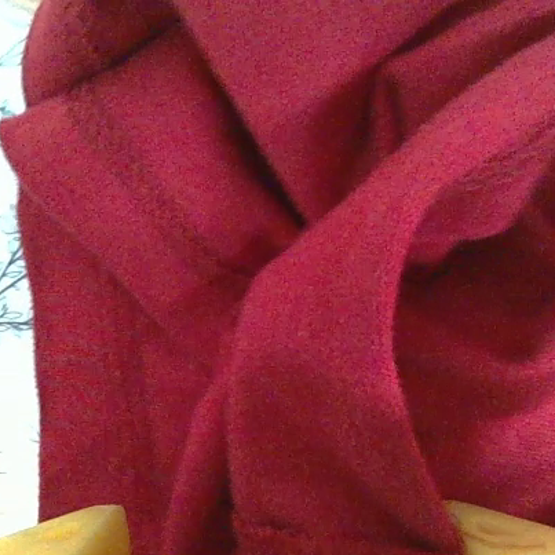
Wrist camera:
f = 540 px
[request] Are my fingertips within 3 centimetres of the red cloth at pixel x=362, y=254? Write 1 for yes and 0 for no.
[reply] 0
